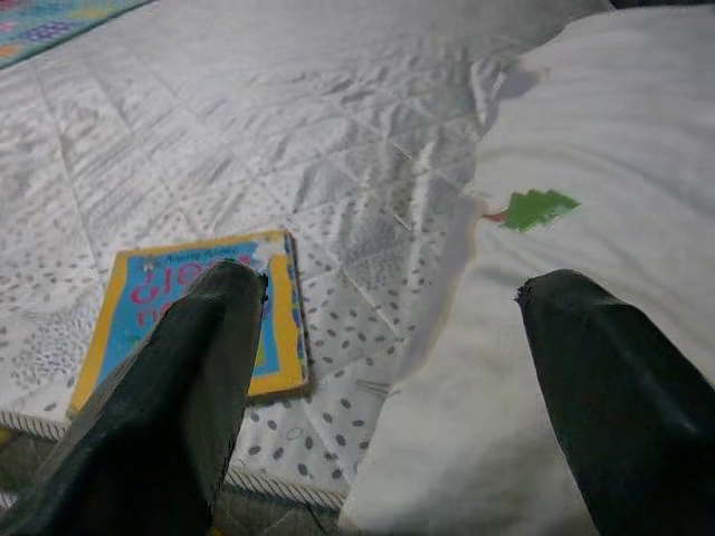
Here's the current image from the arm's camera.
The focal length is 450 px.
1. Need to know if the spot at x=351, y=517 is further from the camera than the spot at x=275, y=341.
nope
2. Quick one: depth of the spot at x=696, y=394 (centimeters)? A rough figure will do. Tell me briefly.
Roughly 6 centimetres from the viewpoint.
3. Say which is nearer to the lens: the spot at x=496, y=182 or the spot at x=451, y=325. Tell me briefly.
The spot at x=451, y=325 is closer.
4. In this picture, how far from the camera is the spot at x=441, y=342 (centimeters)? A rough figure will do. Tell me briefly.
That's 27 centimetres.
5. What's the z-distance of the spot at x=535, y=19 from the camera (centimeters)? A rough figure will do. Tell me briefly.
Roughly 105 centimetres.
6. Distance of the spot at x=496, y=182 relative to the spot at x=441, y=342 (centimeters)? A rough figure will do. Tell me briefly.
They're about 13 centimetres apart.
